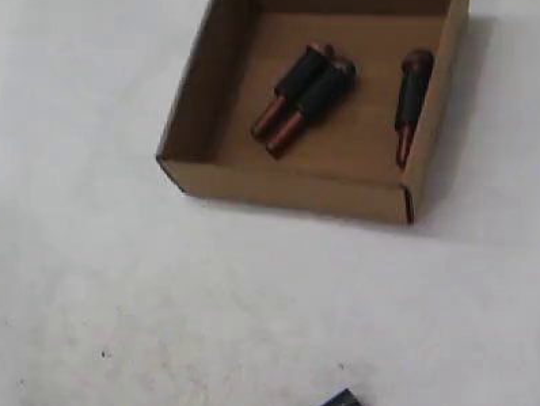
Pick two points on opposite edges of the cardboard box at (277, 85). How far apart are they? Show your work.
True span: about 15.1 cm
Opposite edges: (185, 73), (443, 108)
Span in the image = sqrt((443 - 185)^2 + (108 - 73)^2) = 260 px
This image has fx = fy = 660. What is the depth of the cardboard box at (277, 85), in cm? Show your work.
Distance from the camera = focal length * true span / span in the image = 660 * 15.1 / 260 = 38.3 cm
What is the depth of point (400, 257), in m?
0.369
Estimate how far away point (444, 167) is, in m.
0.377
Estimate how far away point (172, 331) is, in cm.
40.0
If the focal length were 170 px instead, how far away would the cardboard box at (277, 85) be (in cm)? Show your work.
Distance from the camera = focal length * true span / span in the image = 170 * 15.1 / 260 = 9.9 cm
